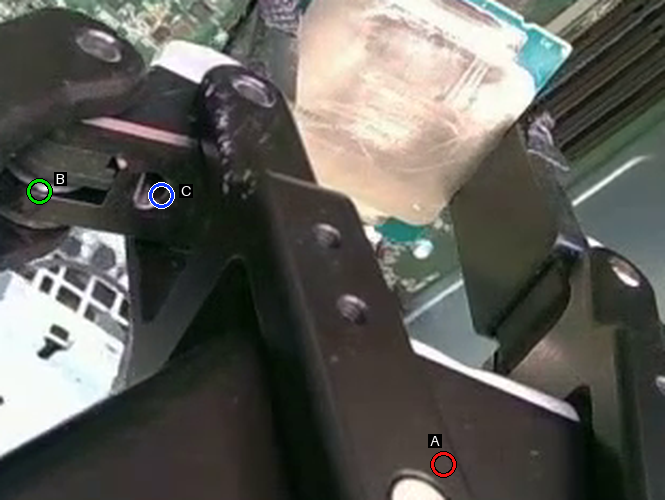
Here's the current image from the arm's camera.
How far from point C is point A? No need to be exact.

2 in.

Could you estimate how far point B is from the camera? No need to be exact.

4 in.

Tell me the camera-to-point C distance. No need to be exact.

4 in.

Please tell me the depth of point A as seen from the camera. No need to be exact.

3 in.

